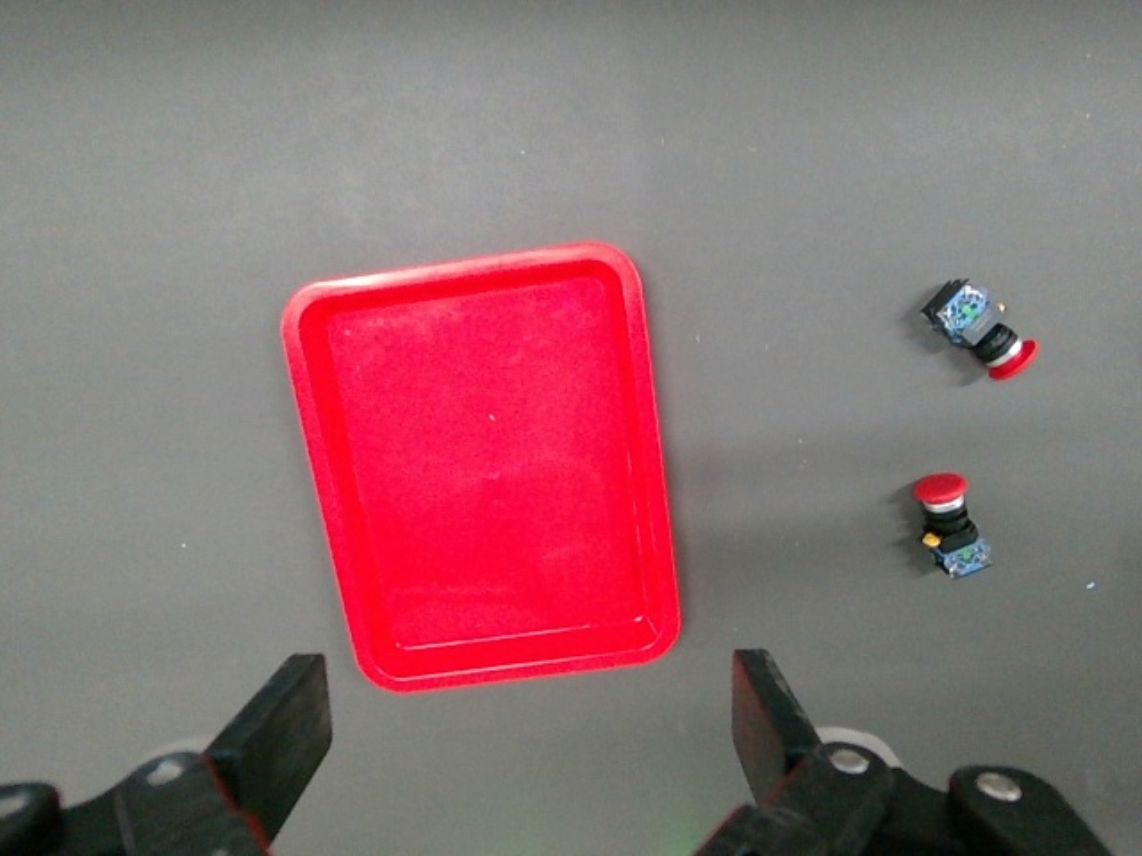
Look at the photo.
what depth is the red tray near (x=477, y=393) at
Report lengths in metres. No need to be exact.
0.54
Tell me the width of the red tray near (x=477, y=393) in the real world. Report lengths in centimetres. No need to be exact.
26
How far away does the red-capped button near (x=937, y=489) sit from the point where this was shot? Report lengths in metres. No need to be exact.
0.53
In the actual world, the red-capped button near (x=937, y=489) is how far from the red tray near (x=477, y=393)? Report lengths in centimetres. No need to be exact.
36
